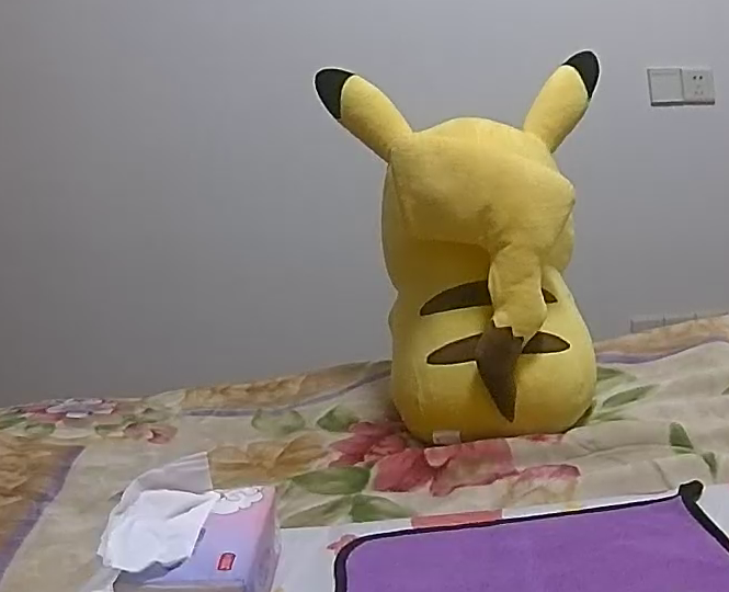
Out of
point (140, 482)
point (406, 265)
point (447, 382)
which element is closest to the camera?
point (140, 482)

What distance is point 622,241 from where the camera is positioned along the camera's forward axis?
191.9 cm

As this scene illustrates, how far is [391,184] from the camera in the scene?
0.92 m

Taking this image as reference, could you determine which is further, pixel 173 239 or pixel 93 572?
pixel 173 239

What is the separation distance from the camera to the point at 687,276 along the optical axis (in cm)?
193.1

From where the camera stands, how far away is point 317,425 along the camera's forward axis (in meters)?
1.02

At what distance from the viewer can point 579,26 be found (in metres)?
1.83

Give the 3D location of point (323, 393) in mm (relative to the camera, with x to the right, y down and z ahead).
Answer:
(-56, 132, 1112)

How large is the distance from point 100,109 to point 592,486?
1.53m

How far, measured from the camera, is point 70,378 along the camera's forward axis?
195.8 cm

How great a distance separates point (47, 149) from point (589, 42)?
1313 millimetres

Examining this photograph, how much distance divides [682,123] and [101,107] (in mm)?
1392

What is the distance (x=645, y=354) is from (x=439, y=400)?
15.46 inches

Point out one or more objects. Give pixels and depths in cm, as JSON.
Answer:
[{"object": "tissue box", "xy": [200, 570], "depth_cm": 50.0}, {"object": "yellow plush toy", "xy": [485, 280], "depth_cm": 88.9}]

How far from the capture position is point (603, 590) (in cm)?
51.5

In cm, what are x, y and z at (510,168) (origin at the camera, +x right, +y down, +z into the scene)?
(15.2, -13.7, 84.9)

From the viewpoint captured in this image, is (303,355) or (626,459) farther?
(303,355)

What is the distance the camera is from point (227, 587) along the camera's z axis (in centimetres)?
49.0
